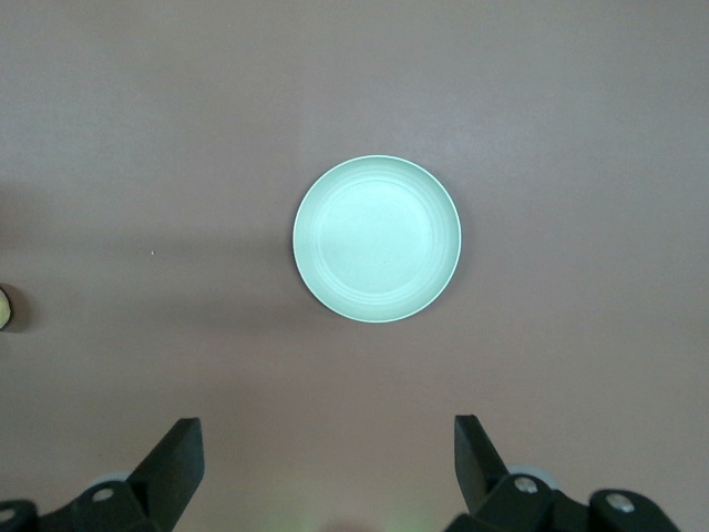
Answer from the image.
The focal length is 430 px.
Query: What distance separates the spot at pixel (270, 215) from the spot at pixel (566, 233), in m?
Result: 0.406 m.
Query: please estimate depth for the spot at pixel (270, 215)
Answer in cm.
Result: 58.8 cm.
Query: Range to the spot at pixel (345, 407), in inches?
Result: 25.1 in.
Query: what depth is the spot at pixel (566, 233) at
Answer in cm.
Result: 58.5 cm.
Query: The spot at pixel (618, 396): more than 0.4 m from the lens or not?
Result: Yes.
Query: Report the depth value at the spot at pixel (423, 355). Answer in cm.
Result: 62.1 cm.
